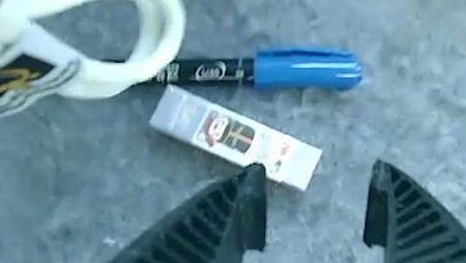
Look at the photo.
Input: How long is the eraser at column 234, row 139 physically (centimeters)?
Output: about 6.1 centimeters
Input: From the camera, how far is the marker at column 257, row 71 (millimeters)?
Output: about 204 millimeters
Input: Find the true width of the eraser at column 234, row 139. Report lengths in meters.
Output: about 0.016 meters
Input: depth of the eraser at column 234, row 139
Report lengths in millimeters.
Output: about 193 millimeters
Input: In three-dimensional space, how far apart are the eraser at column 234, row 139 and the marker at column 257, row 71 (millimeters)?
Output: about 28 millimeters
